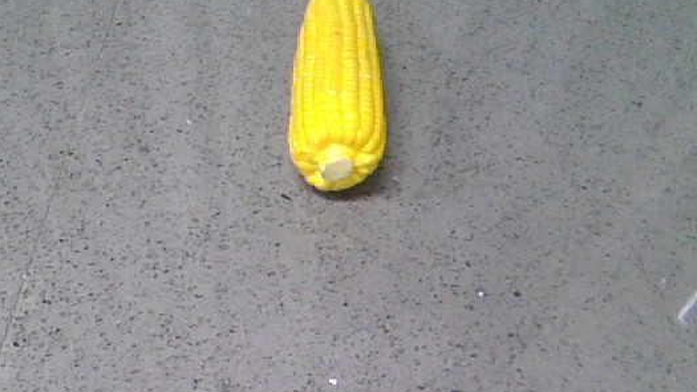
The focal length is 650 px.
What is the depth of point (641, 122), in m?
0.39
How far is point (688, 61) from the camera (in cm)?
42.3
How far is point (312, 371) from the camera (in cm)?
28.9
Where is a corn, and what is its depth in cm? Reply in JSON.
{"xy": [339, 129], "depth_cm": 31.6}
